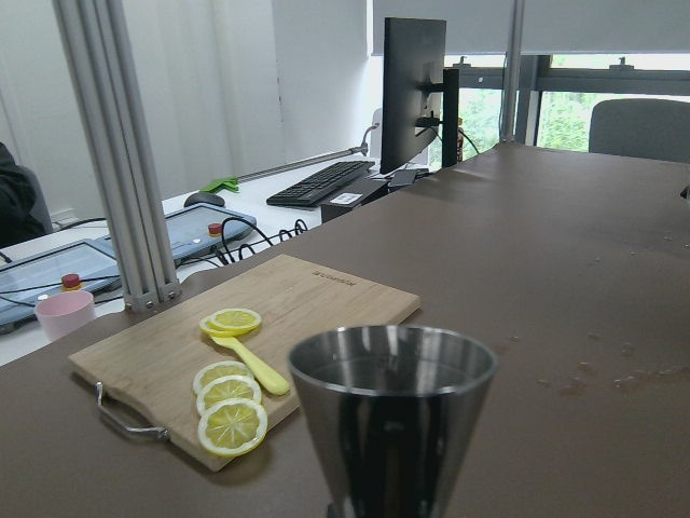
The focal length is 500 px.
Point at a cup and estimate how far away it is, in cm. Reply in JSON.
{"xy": [391, 394], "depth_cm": 9.3}
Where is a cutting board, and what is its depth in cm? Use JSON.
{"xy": [147, 364], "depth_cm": 51.4}
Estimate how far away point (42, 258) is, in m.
1.00
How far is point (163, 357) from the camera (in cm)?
52.3
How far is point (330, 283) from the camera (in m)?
0.67
